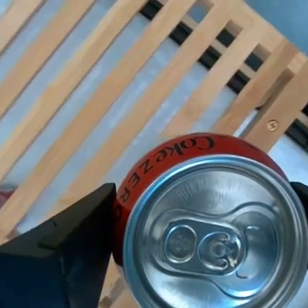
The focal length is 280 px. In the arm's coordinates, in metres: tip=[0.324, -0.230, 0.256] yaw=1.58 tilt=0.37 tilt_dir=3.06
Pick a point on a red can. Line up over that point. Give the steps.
Red can: pixel (215, 240)
Going straight down, the gripper lands at: (206, 201)
Gap right in the picture ≈ -0.001 m
Gap up in the picture ≈ -0.007 m
Picture right, in the arm's axes = (cos(yaw), sin(yaw)) = (cos(1.58), sin(1.58)) = (-0.009, 1.000)
Picture up, in the arm's axes = (-sin(yaw), cos(yaw)) = (-1.000, -0.009)
Move = gap right × picture right + gap up × picture up = -0.001 × (-0.009, 1.000) + (-0.007) × (-1.000, -0.009) = (0.007, -0.001) m
Target = tip + move = (0.324, -0.230) + (0.007, -0.001) = (0.331, -0.231) m
Distance to move = √(0.007² + (-0.001)²) = 0.007 m
Lined up before the move (within 0.02 m)? 0.007 < 0.02, so yes
